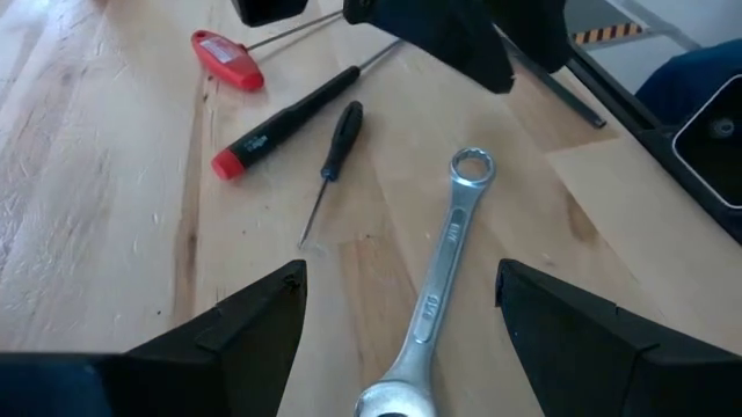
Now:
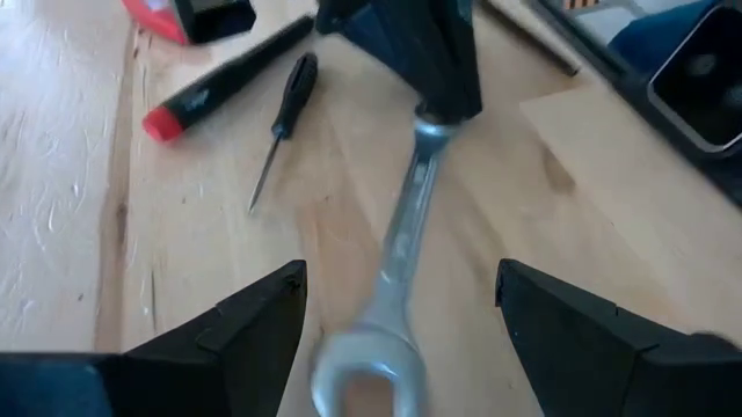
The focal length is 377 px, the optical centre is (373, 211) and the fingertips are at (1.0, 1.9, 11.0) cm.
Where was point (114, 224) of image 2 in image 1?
[185, 250]
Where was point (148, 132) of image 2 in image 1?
[215, 170]
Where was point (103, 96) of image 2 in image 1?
[178, 136]
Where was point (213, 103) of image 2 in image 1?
[270, 146]
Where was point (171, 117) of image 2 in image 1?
[234, 158]
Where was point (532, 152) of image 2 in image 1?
[558, 201]
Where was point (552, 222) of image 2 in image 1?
[574, 269]
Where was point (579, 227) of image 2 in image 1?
[599, 275]
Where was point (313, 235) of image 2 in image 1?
[355, 271]
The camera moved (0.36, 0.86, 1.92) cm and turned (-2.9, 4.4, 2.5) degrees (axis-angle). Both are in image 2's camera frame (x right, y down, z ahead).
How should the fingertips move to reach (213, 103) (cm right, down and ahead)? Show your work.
Same point in image 1: (270, 146)
Lens distortion: small
With the camera's turn undone = (270, 146) rotated by (2.9, -4.4, -2.5) degrees = (234, 130)
Shift in y = 130 − 103 = 27 px
Pixels from centre = 130 − 211 = -81 px
Depth = (focal length × move down − pixels from centre × move ahead) ÷ shift = (377 × 0.86 − (-81) × 1.92) ÷ 27 = (324.22 − (-155.52)) ÷ 27 = 479.74 ÷ 27 = 17.8 cm
Right of the camera = (x − centre x) × depth ÷ focal length = (213 − 373) × 17.8 ÷ 377 = -7.6 cm
Down from the camera = (y − centre y) × depth ÷ focal length = (103 − 211) × 17.8 ÷ 377 = -5.1 cm
Offset = (right, down, depth) − fingertips = (-7.6, -5.1, 17.8) − (1.0, 1.9, 11.0) = (-8.6, -7.0, 6.8) cm
Would closing now pinch that exact spot? no
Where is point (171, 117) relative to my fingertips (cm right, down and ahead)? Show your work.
Same point in image 1: (234, 158)
Lens distortion: small, but the point shifts too little to triangulate reliably
Estimated depth ≈ 15.9 cm
Right of the camera = (x − centre x) × depth ÷ focal length = (171 − 373) × 15.9 ÷ 377 = -8.5 cm
Down from the camera = (y − centre y) × depth ÷ focal length = (117 − 211) × 15.9 ÷ 377 = -4.0 cm
Offset = (right, down, depth) − fingertips = (-8.5, -4.0, 15.9) − (1.0, 1.9, 11.0) = (-9.5, -5.9, 4.9) cm
Would closing now pinch that exact spot? no
